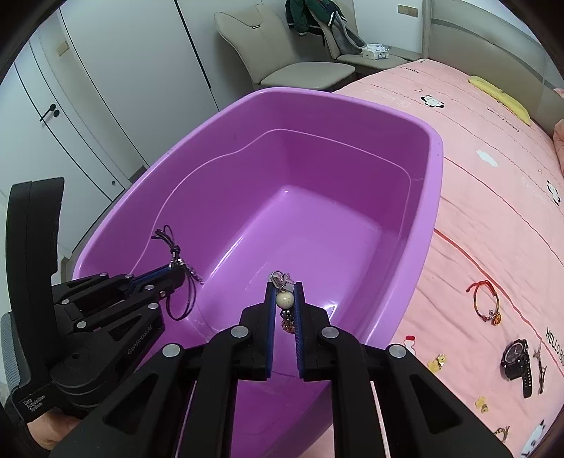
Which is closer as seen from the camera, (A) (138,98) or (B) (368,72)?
(A) (138,98)

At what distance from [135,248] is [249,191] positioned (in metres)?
0.190

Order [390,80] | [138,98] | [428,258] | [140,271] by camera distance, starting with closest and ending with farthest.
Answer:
[140,271], [428,258], [390,80], [138,98]

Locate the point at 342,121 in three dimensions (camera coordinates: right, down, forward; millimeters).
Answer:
(73, -147, 231)

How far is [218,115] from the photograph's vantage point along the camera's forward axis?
227 millimetres

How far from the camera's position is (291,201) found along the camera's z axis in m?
0.373

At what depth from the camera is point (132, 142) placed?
822mm

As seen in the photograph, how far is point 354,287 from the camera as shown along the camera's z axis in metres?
0.282

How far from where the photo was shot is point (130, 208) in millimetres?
185

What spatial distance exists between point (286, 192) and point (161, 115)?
37.93 inches

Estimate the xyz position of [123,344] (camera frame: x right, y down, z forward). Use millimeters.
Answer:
(-77, 50, 74)

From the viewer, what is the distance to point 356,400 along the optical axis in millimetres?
45

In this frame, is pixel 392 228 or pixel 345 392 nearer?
pixel 345 392

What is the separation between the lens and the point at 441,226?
0.986ft

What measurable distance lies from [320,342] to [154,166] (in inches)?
8.99

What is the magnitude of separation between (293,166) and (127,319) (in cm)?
32.2

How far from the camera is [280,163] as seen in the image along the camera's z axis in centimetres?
34.5

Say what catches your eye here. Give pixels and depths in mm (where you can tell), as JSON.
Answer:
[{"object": "beaded bracelet", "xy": [284, 299]}, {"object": "purple plastic tub", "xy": [432, 197], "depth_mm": 123}, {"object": "black watch", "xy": [516, 356]}, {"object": "beige chair", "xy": [303, 67], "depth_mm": 863}, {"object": "red string bracelet", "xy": [486, 299]}, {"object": "black cord necklace", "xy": [169, 243]}]
